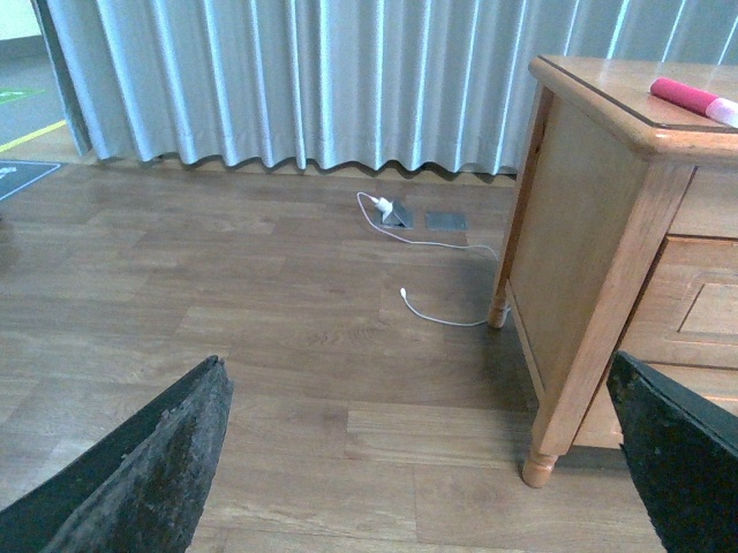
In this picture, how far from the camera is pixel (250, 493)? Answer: Pixel (250, 493) sits 65.3 cm from the camera.
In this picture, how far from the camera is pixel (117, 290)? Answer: Pixel (117, 290) sits 105.2 cm from the camera.
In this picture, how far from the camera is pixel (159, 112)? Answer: Pixel (159, 112) sits 160.3 cm from the camera.
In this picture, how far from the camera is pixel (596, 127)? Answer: Pixel (596, 127) sits 49.3 cm from the camera.
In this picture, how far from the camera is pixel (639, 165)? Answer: Pixel (639, 165) sits 39.0 cm from the camera.
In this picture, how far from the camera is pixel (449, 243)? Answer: Pixel (449, 243) sits 129.6 cm from the camera.
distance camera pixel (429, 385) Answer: Relative to the camera, pixel (429, 385) sits at a depth of 84.3 cm.
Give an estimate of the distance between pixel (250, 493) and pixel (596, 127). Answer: The segment joining pixel (250, 493) and pixel (596, 127) has a length of 64.7 cm.
